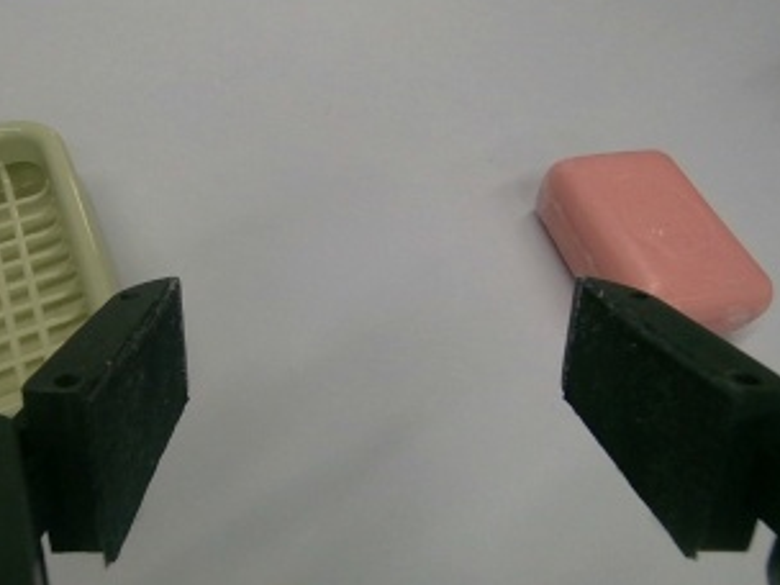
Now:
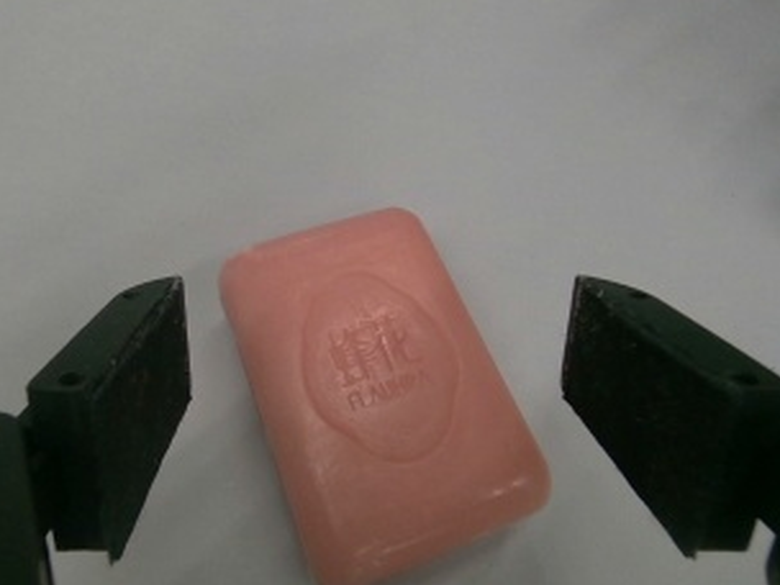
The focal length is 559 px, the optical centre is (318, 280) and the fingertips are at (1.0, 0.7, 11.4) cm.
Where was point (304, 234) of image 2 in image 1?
[604, 157]
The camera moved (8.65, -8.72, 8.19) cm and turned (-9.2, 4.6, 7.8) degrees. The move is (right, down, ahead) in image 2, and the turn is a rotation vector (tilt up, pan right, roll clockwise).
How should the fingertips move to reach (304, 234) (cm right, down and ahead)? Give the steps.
In image 1: (604, 157)
Lens distortion: small
Without the rotation = (604, 157) rotated by (9.2, -4.6, -7.8) degrees = (538, 29)
Parallax in x = 538 - 304 = 234 px
Pixels from centre = 538 - 318 = 220 px
Depth = (focal length × move right - pixels from centre × move ahead) / parallax = (559 × 8.65 - 220 × 8.19) / 234 = (4835.35 - 1801.8) / 234 = 3033.55 / 234 = 13.0 cm
Right of the camera = (x - centre x) × depth / focal length = (304 - 318) × 13.0 / 559 = -0.3 cm
Down from the camera = (y - centre y) × depth / focal length = (234 - 280) × 13.0 / 559 = -1.1 cm
Offset = (right, down, depth) - fingertips = (-0.3, -1.1, 13.0) - (1.0, 0.7, 11.4) = (-1.3, -1.8, 1.6) cm
Would closing now pinch that exact spot? no
